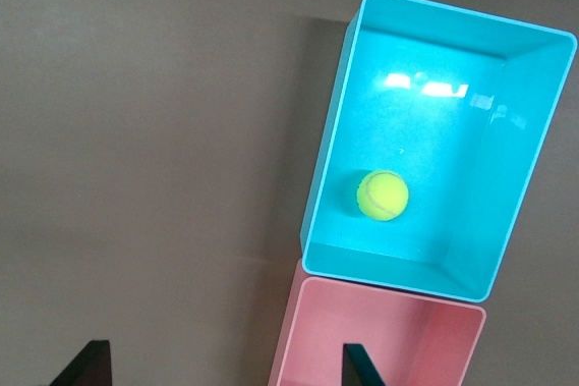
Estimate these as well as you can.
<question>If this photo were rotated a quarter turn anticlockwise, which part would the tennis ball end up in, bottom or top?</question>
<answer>top</answer>
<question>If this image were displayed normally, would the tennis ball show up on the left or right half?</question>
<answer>right</answer>
